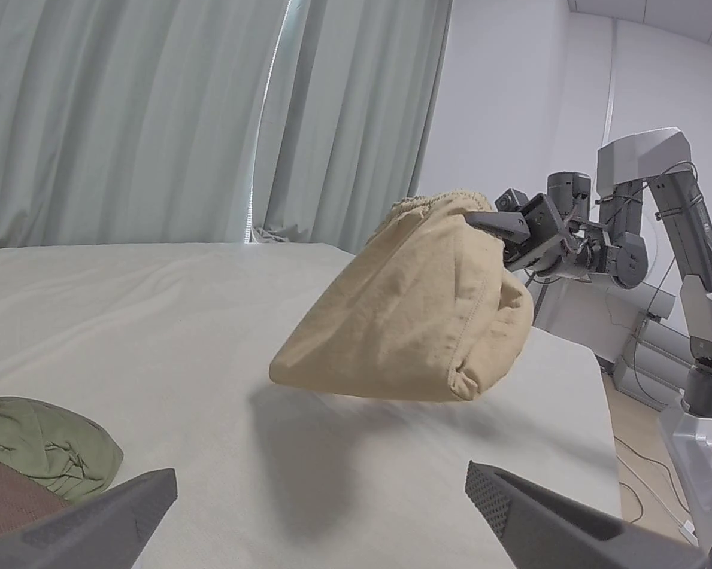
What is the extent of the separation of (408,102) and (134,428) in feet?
7.452

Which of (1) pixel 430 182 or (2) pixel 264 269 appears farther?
(1) pixel 430 182

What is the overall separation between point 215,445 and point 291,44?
155.9 cm

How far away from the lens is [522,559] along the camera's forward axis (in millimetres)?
57

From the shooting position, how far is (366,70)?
156.9 centimetres

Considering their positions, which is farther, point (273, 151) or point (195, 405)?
point (273, 151)

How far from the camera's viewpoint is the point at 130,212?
3.135 ft

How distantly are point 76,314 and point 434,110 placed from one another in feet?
8.022

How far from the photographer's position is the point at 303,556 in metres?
0.192

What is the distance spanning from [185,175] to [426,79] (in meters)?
1.807

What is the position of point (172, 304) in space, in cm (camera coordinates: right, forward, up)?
(-36.8, 55.8, -3.5)

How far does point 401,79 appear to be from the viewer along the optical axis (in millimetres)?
1810

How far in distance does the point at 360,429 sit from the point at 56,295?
2.069ft

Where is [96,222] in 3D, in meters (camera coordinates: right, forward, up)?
(-0.906, 0.865, 0.244)

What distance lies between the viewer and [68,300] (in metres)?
0.445

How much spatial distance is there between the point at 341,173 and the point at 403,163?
588 millimetres

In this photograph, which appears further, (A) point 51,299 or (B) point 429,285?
(A) point 51,299

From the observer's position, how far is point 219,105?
3.522ft

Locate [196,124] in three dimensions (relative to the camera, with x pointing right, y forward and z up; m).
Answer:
(-0.593, 1.033, 0.632)

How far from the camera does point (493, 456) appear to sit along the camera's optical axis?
37.1 centimetres

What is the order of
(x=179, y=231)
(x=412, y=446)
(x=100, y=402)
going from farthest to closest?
(x=179, y=231)
(x=412, y=446)
(x=100, y=402)

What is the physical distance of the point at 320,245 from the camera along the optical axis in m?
1.764

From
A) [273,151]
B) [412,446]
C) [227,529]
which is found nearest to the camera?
[227,529]
